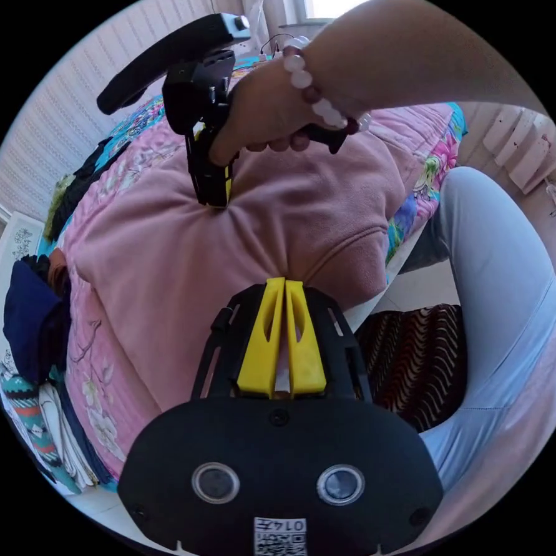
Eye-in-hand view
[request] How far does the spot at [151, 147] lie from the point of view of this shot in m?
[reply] About 0.304 meters.
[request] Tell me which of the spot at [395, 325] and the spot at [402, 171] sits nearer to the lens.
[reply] The spot at [402, 171].
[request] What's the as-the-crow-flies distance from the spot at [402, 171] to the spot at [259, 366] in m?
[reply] About 0.283 meters.
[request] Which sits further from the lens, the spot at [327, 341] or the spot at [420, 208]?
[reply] The spot at [420, 208].
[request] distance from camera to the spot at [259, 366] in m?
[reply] About 0.067 meters.
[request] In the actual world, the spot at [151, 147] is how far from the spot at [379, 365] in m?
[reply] About 0.787 meters.
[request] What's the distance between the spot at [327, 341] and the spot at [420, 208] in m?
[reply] About 0.252 meters.
